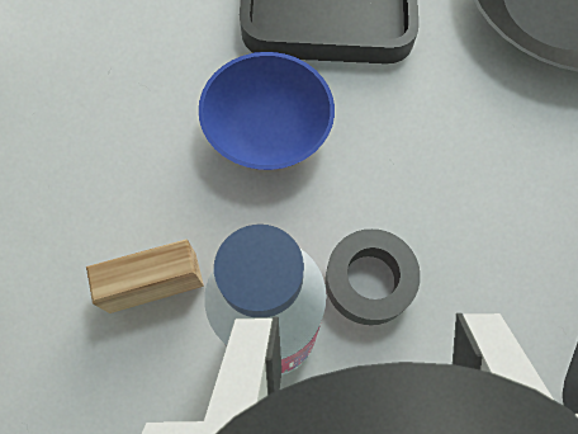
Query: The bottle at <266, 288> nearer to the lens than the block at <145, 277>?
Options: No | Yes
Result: Yes
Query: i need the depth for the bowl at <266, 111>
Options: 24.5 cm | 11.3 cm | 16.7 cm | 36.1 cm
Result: 36.1 cm
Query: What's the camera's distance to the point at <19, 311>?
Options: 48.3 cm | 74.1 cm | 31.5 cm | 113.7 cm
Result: 31.5 cm
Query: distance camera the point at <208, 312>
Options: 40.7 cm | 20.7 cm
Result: 20.7 cm
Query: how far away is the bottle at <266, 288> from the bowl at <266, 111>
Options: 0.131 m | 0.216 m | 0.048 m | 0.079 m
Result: 0.216 m
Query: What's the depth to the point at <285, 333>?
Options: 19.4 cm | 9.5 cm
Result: 19.4 cm
